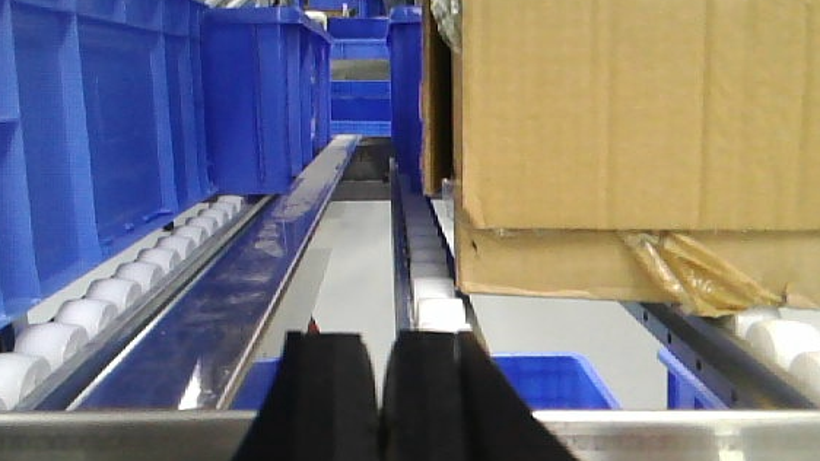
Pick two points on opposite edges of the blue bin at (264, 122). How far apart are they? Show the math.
Real size: about 16.6 cm
Endpoints: (264, 9), (264, 193)
Apparent size = 193 - 9 = 184 px
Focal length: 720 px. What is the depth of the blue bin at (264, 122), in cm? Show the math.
Distance = focal length * real size / apparent size = 720 * 16.6 / 184 = 65.0 cm
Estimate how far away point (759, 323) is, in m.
0.323
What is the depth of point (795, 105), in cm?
32.0
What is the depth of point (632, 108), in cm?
32.5
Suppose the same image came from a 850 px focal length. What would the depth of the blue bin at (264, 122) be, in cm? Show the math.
Distance = focal length * real size / apparent size = 850 * 16.6 / 184 = 76.7 cm
